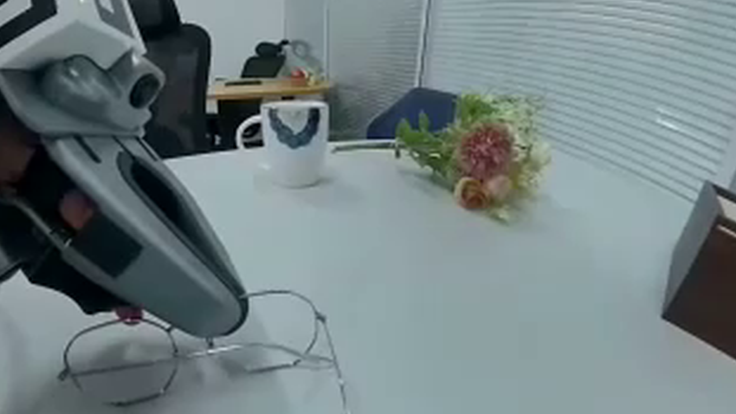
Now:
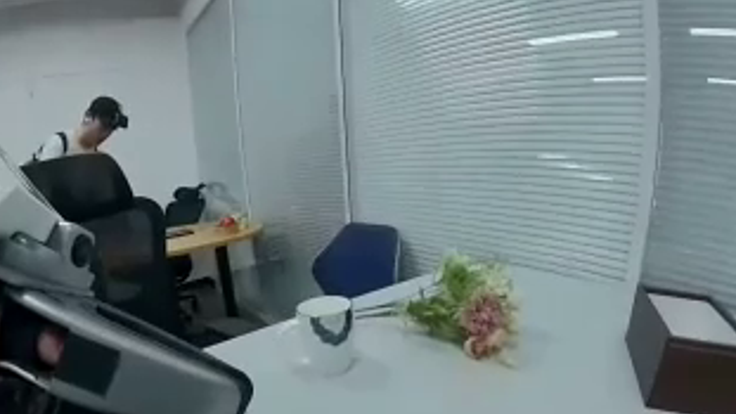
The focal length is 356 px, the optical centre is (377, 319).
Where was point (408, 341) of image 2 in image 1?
[401, 180]
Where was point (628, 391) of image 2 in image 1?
[651, 297]
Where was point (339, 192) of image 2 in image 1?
[413, 60]
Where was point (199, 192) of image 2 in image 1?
[281, 49]
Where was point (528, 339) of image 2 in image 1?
[545, 210]
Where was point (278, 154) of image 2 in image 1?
[361, 14]
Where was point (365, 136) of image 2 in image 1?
out of view
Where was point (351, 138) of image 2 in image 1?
out of view
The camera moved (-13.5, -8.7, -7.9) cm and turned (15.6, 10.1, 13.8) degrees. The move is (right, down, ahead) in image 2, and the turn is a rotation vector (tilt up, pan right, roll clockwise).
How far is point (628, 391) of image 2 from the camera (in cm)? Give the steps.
Same point in image 1: (651, 297)
Lens distortion: too large to triangulate
Depth by eye ≈ 40.5 cm
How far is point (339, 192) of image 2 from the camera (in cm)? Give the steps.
Same point in image 1: (413, 60)
Lens distortion: too large to triangulate
Depth by eye ≈ 154.9 cm
